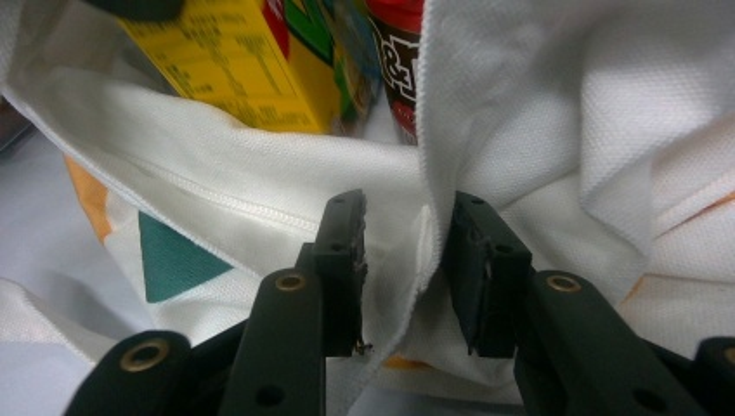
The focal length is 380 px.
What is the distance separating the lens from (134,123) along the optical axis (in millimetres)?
122

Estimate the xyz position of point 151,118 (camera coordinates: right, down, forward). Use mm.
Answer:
(-68, -28, 119)

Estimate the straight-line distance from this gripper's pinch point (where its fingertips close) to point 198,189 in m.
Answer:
0.067

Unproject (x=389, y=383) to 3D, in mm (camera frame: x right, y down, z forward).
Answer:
(6, 48, 103)

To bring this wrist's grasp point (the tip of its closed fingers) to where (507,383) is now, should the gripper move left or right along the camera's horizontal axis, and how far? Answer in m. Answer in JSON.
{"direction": "right", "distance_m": 0.024}

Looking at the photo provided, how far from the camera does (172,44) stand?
97mm

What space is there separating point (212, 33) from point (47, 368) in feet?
0.410

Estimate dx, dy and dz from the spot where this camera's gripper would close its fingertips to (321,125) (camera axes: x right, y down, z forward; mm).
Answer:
(-23, -31, 2)

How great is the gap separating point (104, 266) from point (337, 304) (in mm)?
125

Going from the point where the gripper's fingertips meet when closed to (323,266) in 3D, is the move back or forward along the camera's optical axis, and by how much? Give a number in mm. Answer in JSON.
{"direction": "back", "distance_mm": 44}

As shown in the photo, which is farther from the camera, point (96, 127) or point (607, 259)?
point (96, 127)

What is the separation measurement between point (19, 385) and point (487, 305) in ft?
0.509

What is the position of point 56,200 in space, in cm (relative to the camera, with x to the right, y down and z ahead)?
(-14.9, -0.4, 17.9)

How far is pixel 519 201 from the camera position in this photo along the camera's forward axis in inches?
3.89

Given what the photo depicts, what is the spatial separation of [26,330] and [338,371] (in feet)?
0.349

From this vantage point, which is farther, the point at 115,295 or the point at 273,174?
the point at 115,295

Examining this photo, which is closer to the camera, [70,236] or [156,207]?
[156,207]

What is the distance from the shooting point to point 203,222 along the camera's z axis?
11.7 cm

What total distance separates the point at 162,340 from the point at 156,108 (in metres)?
0.087

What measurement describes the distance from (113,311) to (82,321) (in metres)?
0.012

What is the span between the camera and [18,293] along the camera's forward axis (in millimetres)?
119

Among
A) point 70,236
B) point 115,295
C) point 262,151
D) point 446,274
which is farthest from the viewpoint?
point 70,236

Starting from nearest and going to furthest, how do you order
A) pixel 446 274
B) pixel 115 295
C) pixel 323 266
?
pixel 323 266, pixel 446 274, pixel 115 295

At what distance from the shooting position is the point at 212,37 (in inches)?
3.71

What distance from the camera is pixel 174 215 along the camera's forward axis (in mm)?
114

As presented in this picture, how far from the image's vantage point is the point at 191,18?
0.297 feet

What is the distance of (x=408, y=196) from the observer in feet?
0.359
